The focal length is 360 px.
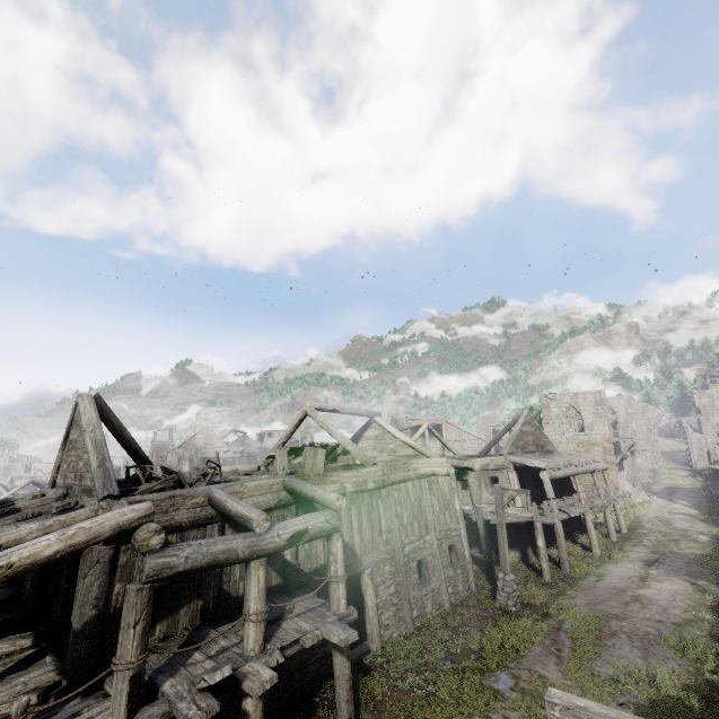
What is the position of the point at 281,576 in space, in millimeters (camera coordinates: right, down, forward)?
(-2220, 6216, 10217)

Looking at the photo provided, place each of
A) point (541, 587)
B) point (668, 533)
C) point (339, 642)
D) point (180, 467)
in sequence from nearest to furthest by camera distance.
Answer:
point (339, 642) < point (180, 467) < point (541, 587) < point (668, 533)

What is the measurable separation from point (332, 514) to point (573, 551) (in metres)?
21.0

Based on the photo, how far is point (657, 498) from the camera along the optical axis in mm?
36341

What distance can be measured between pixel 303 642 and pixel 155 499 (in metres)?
4.64

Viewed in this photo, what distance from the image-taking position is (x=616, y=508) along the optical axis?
89.1 feet

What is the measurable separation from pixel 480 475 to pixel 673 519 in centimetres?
1901

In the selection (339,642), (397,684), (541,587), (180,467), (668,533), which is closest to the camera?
(339,642)

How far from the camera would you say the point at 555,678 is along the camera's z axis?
399 inches

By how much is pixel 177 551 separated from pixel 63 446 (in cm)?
933

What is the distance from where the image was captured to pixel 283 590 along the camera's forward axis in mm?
10136

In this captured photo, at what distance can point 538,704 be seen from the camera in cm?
908

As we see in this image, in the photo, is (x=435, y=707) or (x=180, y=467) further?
(x=180, y=467)

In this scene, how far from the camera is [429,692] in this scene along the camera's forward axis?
9.88m

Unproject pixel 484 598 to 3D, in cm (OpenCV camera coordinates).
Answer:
(534, 1030, 1536)

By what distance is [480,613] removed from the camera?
14407 mm

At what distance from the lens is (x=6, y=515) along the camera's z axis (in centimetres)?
978

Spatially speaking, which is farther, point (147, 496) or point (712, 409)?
point (712, 409)

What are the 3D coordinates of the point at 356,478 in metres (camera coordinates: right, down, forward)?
(-0.13, 4.43, 13.24)

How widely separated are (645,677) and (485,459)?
545 inches

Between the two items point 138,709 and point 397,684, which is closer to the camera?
point 138,709

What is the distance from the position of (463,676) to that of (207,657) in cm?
729

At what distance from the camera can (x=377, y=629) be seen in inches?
473
